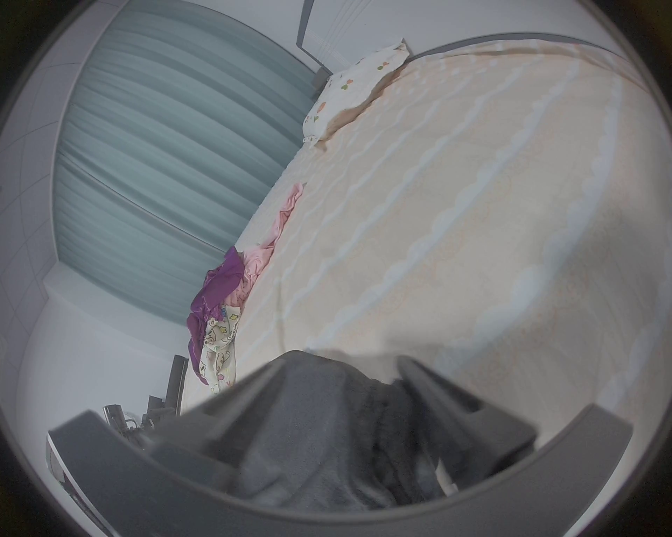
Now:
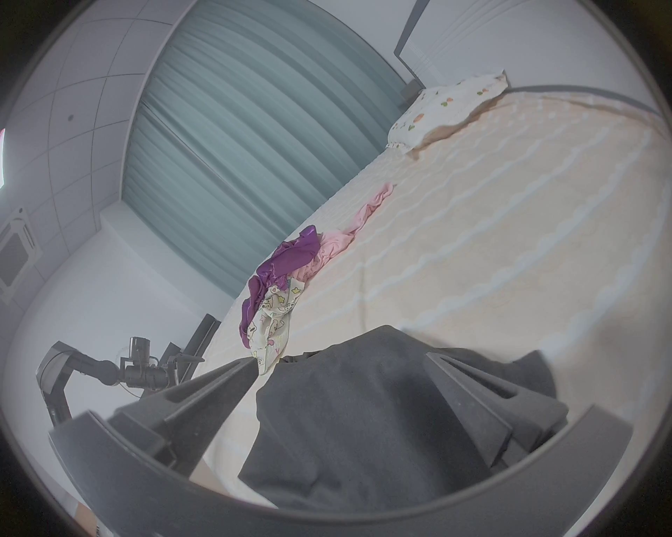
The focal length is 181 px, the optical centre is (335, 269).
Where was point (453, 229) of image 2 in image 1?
[349, 225]
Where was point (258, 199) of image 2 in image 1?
[191, 224]
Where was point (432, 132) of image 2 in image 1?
[335, 119]
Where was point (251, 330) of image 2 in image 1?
[202, 369]
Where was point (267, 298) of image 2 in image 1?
[208, 332]
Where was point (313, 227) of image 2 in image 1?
[233, 248]
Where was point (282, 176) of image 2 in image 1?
[209, 194]
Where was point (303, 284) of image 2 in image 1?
[239, 309]
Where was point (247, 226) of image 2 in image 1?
[188, 254]
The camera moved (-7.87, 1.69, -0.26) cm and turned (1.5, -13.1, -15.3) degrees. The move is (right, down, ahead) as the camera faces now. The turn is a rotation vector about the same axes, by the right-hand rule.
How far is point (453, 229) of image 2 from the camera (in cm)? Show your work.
In image 1: (349, 225)
Lens distortion: too large to triangulate
Depth ≈ 21.3 cm
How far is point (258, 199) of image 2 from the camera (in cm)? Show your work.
In image 1: (191, 224)
Lens distortion: too large to triangulate
Depth ≈ 163.3 cm
